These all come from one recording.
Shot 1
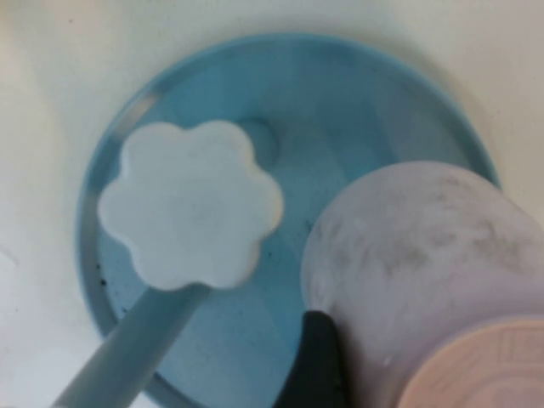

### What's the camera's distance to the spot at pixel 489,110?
0.228m

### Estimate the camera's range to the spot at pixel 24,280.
0.256m

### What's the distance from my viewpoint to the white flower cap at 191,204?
0.092m

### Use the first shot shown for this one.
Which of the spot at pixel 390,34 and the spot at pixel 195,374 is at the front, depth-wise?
The spot at pixel 390,34

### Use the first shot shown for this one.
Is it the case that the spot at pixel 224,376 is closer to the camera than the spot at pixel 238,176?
No

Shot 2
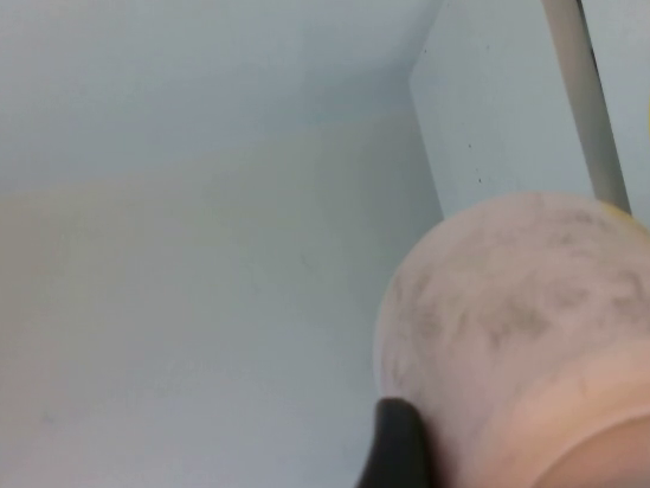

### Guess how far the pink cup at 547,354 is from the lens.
0.093m

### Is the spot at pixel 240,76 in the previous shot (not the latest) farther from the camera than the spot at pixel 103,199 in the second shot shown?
No

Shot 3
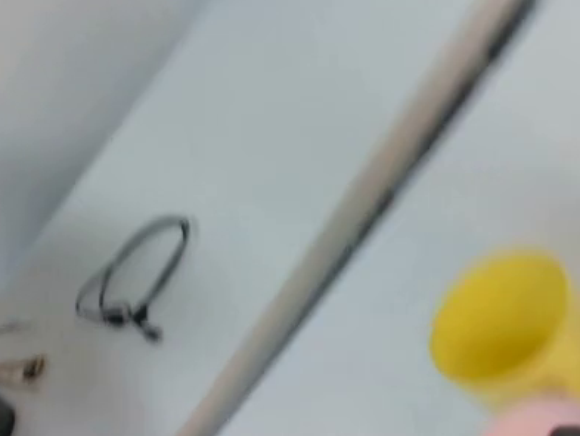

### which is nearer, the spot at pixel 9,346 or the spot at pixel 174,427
The spot at pixel 174,427

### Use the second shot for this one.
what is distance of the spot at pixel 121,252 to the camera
1.338m

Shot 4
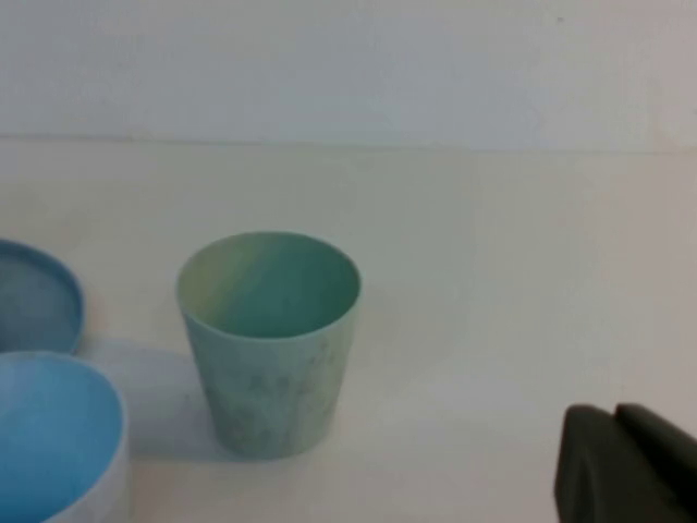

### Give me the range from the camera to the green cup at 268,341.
0.257m

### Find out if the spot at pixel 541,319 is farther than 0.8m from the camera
No

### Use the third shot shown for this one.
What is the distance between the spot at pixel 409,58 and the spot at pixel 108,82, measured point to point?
0.736m

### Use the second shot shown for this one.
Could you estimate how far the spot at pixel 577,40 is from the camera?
0.686m

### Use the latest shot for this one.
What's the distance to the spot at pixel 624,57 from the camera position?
0.574m

